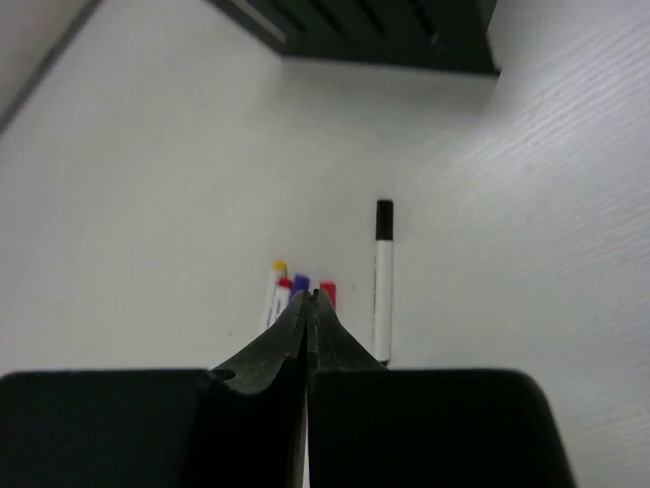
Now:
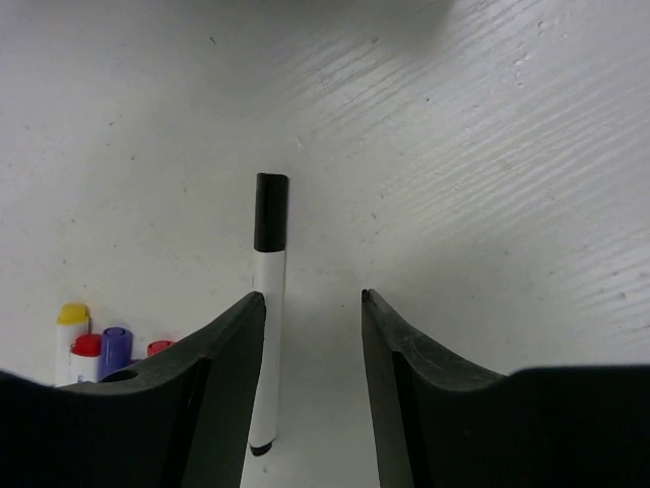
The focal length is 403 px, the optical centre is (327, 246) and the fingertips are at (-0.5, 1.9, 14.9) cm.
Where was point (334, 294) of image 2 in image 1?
[422, 262]
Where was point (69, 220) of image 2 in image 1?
[281, 217]
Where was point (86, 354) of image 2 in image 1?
[284, 286]
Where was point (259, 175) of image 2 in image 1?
[378, 201]
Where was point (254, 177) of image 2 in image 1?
[376, 202]
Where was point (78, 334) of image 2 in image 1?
[280, 277]
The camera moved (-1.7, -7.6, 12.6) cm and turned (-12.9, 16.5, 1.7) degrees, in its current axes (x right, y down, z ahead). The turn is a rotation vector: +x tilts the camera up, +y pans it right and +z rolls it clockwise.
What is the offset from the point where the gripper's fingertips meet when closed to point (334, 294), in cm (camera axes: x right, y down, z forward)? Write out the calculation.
In image 1: (422, 262)
Lens distortion: small
With the camera's turn undone = (422, 262) rotated by (12.9, -16.5, -1.7) degrees = (303, 169)
Shift in y = 169 − 294 = -125 px
Pixels from centre = 169 − 246 = -77 px
Depth = (focal length × move down − pixels from centre × move ahead) ÷ shift = (403 × (-7.6) − (-77) × 12.6) ÷ (-125) = (-3062.8 − (-970.2)) ÷ (-125) = -2092.6 ÷ (-125) = 16.7 cm
Right of the camera = (x − centre x) × depth ÷ focal length = (334 − 327) × 16.7 ÷ 403 = 0.3 cm
Down from the camera = (y − centre y) × depth ÷ focal length = (294 − 246) × 16.7 ÷ 403 = 2.0 cm
From the fingertips = (right, down, depth) − fingertips = (0.3, 2.0, 16.7) − (-0.5, 1.9, 14.9) = (0.8, 0.1, 1.8) cm
Would closing now pinch that exact spot? maybe
